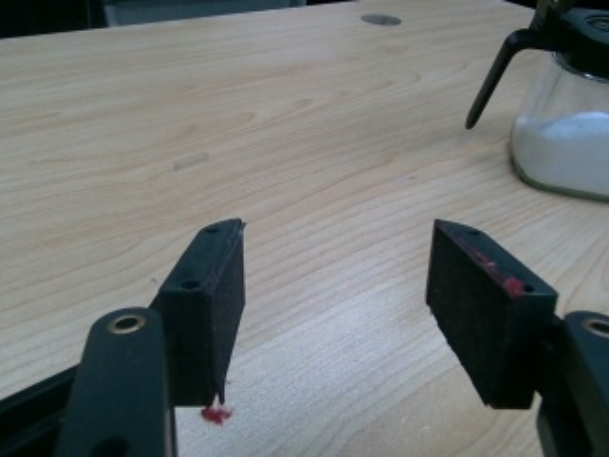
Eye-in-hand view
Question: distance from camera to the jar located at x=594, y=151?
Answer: It's about 22.0 cm away.

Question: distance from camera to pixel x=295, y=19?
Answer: It's about 47.2 cm away.

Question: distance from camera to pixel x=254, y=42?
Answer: It's about 40.8 cm away.

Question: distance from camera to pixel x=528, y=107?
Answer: It's about 24.8 cm away.

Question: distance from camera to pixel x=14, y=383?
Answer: It's about 13.7 cm away.

